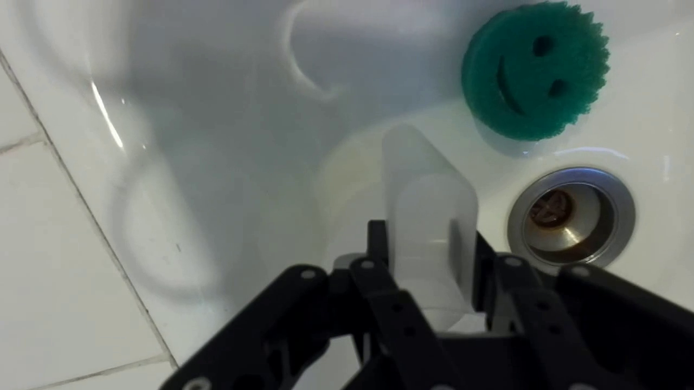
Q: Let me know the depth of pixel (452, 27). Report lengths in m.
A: 0.315 meters
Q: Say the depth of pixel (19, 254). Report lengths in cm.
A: 17.7 centimeters
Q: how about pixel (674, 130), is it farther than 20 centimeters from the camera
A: yes
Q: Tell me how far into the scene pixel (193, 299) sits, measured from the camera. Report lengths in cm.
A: 17.9 centimeters
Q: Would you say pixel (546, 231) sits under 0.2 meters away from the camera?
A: no
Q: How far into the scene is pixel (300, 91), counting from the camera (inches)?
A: 13.1 inches
